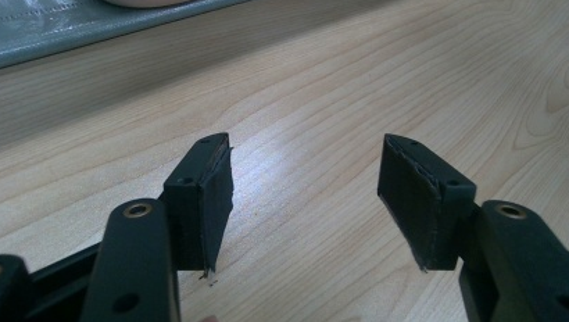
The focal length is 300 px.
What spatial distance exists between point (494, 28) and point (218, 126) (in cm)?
29.8

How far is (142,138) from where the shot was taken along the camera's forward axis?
0.498 ft

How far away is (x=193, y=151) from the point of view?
0.094 m

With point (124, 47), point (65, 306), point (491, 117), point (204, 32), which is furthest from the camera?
point (491, 117)

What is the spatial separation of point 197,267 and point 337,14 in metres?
0.223

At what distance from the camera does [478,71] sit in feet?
0.833

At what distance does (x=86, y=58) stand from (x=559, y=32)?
1.474ft

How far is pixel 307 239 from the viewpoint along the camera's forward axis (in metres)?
0.150

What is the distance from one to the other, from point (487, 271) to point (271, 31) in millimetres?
191

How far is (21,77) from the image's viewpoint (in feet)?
0.491

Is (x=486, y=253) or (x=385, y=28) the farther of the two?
(x=385, y=28)

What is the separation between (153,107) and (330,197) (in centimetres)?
10.7

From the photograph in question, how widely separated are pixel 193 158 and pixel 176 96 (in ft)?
0.300

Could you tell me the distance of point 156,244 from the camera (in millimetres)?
63

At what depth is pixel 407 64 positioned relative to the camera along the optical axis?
9.16 inches

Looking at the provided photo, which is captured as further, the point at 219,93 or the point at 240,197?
the point at 219,93

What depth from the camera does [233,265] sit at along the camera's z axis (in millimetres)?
136

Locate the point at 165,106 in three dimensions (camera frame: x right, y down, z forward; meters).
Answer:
(-0.064, -0.030, 0.163)

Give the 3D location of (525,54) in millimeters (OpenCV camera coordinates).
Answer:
(233, -103, 287)

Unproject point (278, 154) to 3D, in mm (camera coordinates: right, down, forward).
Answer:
(-3, -3, 168)

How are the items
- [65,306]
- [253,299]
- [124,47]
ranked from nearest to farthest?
[65,306] < [253,299] < [124,47]

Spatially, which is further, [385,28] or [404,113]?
[385,28]

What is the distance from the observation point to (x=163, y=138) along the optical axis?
0.155 m
